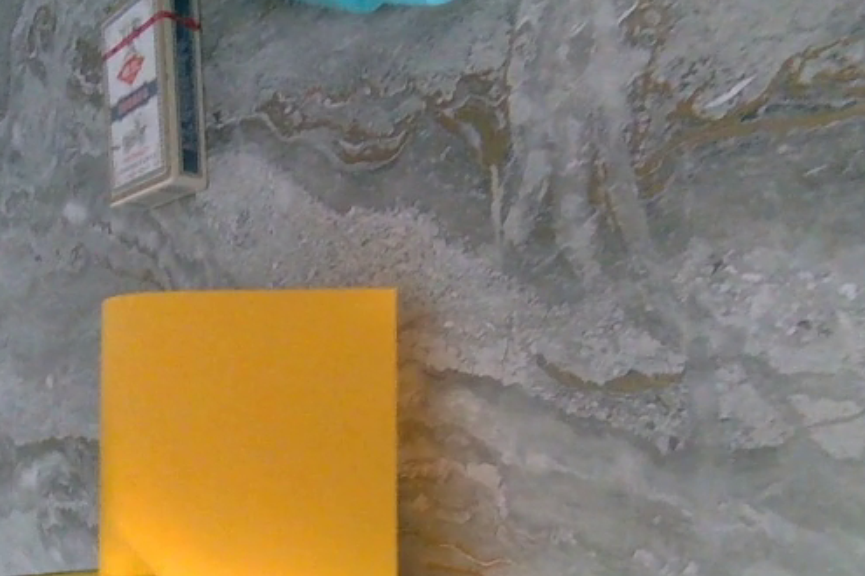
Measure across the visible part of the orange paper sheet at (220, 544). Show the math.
Physical span ~ 8.8 cm
Opposite edges: (102, 544), (395, 544)
Span in pixels = 395 - 102 = 293 px
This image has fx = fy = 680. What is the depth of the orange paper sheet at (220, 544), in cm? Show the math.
Depth = focal length * physical span / span in pixels = 680 * 8.8 / 293 = 20.4 cm
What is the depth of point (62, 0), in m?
0.399
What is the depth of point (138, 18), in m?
0.299
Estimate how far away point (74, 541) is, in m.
0.432
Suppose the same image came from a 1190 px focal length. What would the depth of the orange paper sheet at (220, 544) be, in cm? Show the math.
Depth = focal length * physical span / span in pixels = 1190 * 8.8 / 293 = 35.7 cm
